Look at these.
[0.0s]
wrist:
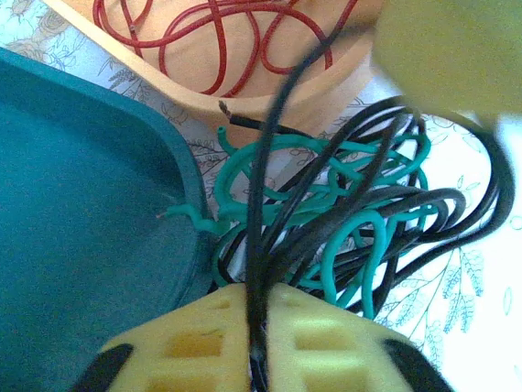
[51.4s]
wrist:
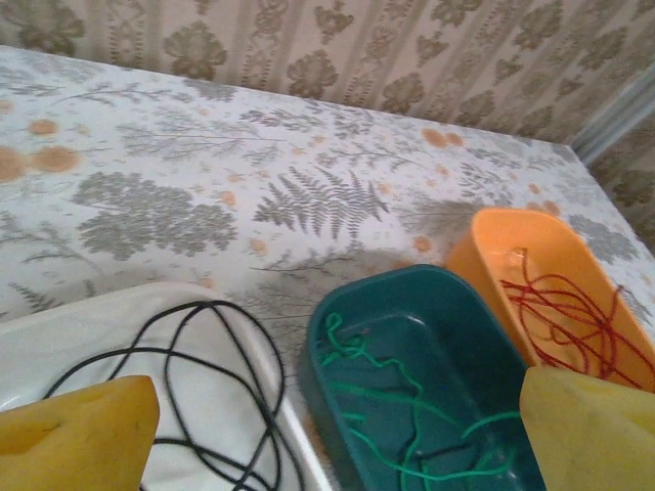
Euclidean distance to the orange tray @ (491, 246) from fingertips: 39.5 cm
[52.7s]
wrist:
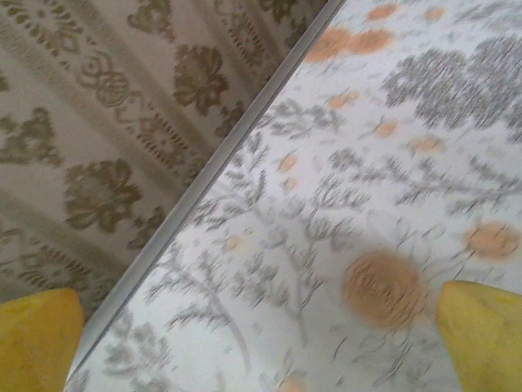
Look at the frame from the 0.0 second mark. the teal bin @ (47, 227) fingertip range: 14.3 cm
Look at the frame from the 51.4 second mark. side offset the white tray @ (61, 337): left 15.0 cm
